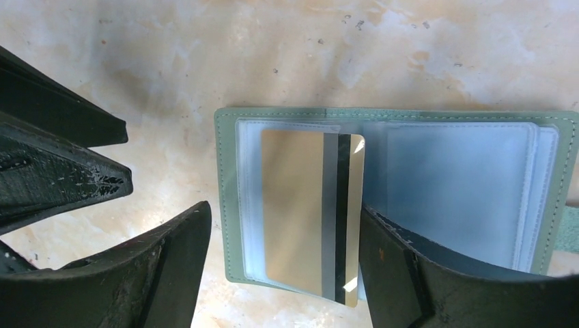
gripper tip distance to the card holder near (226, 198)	3.9 centimetres
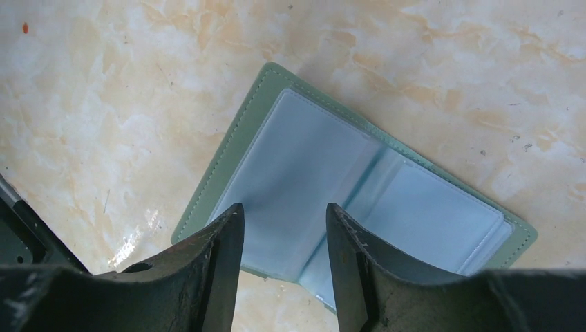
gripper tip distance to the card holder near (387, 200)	5.5 centimetres
